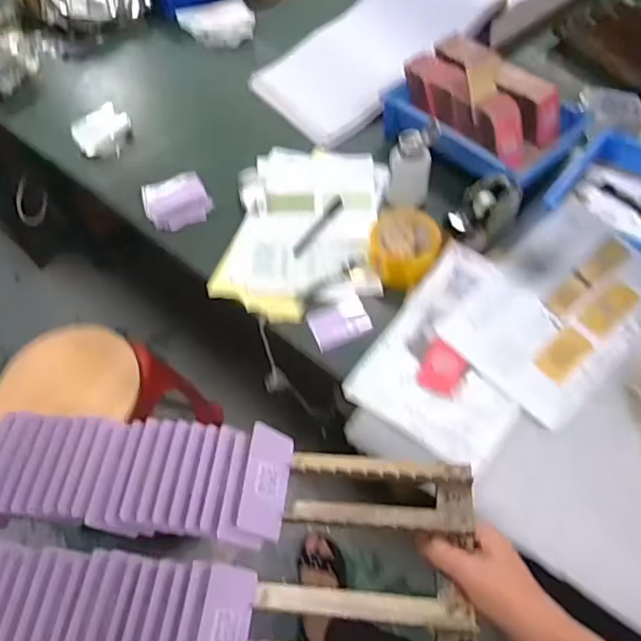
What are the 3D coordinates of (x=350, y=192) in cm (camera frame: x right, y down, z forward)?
(5.2, -22.0, 94.3)

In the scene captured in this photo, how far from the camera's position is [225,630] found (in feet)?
1.334

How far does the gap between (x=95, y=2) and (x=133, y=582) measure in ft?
3.992

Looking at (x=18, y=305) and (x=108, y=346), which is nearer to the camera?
(x=108, y=346)

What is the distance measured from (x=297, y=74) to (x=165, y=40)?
33.5cm

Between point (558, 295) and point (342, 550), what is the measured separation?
0.857 meters

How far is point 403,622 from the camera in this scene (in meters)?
0.428

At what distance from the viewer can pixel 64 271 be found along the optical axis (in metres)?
1.723

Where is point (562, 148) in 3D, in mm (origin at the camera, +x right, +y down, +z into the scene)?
(409, -290, 928)

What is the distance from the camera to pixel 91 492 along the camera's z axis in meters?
0.456

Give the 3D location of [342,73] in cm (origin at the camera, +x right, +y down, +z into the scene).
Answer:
(4.4, -48.6, 108.1)

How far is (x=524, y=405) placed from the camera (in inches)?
28.66

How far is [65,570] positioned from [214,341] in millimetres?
1150

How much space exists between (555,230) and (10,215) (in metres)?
1.535

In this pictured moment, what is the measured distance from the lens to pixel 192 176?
971 millimetres

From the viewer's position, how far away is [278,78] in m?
1.112

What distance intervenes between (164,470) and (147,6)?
1.169 meters

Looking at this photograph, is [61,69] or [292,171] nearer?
[292,171]

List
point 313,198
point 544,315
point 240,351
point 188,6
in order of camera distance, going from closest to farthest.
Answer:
point 544,315 < point 313,198 < point 188,6 < point 240,351

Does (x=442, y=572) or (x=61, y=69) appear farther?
(x=61, y=69)

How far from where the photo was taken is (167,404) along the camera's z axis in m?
1.246

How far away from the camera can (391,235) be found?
847 millimetres

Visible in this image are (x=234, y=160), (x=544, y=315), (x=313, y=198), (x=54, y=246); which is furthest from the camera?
(x=54, y=246)
